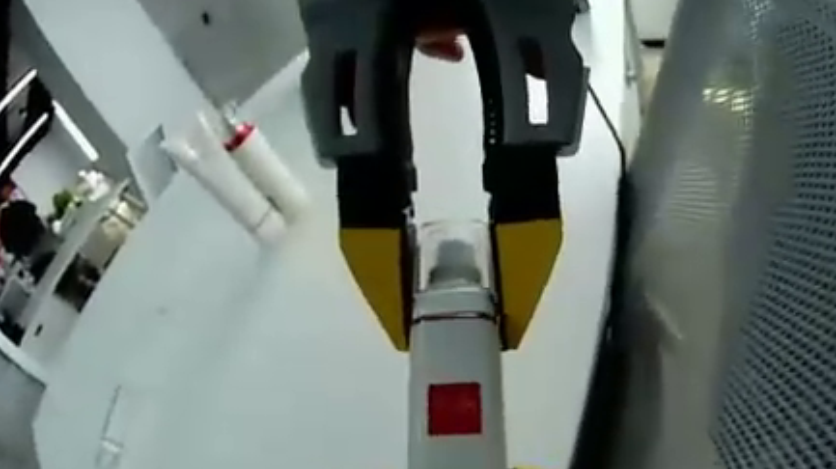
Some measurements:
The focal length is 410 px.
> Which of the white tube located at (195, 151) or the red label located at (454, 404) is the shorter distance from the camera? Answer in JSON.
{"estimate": "red label"}
